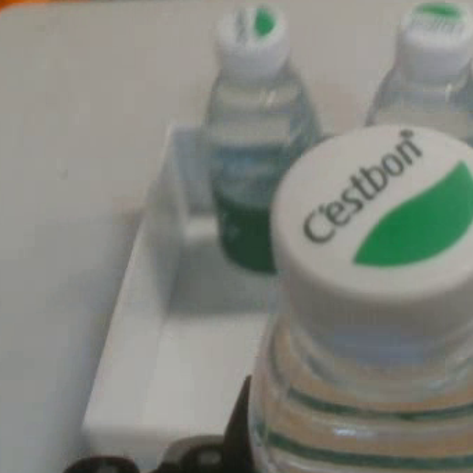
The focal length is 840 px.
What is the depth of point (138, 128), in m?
0.606
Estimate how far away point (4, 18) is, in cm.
70.1
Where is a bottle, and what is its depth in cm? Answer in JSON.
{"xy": [261, 122], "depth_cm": 39.2}
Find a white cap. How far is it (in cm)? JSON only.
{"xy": [253, 33], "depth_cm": 36.5}
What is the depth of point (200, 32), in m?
0.659
